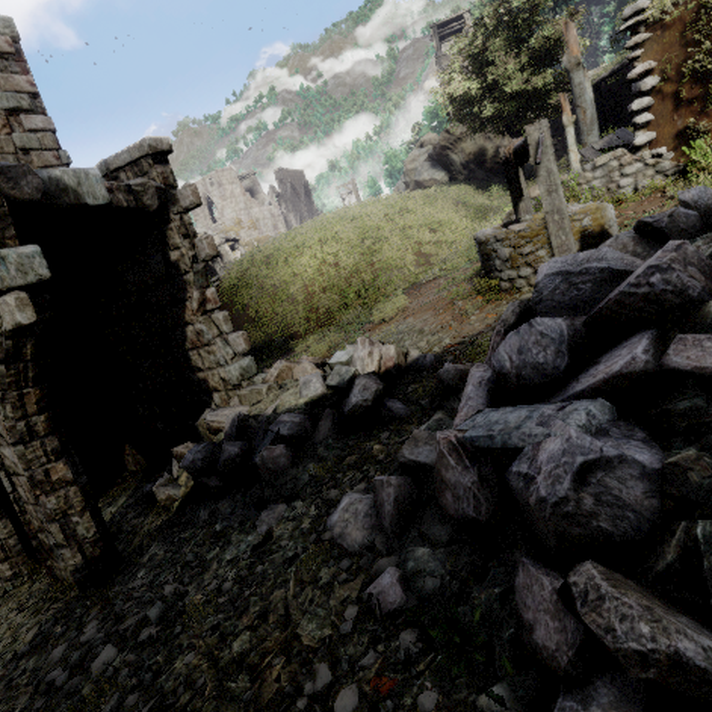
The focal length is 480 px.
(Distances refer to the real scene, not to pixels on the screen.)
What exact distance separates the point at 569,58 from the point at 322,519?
19299mm

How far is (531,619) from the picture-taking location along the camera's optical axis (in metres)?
2.53

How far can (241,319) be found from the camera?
17053mm

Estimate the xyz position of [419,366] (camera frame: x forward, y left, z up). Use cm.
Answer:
(661, -83, -13)

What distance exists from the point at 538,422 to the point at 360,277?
11.2 m

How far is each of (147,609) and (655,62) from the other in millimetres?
10847

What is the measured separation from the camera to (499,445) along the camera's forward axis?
313cm

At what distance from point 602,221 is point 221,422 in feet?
20.1

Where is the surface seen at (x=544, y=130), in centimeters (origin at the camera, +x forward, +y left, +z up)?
(650, -249, 300)

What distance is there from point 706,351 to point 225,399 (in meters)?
6.96

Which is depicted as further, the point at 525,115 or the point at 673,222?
the point at 525,115

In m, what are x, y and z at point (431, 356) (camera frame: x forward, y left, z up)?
(6.54, -0.99, 0.01)

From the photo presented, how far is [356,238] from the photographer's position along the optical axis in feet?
48.1

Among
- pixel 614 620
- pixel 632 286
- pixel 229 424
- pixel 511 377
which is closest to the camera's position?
pixel 614 620

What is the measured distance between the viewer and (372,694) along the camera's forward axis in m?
2.83

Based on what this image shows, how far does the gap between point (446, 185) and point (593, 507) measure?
2477 cm

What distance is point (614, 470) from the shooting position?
8.42 feet

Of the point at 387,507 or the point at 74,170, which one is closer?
the point at 387,507

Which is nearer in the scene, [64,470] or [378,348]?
[64,470]

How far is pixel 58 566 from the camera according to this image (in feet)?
20.2

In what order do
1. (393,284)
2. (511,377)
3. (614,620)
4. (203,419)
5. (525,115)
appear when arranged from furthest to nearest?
(525,115), (393,284), (203,419), (511,377), (614,620)

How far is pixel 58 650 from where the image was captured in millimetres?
4747

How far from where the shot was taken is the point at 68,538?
220 inches
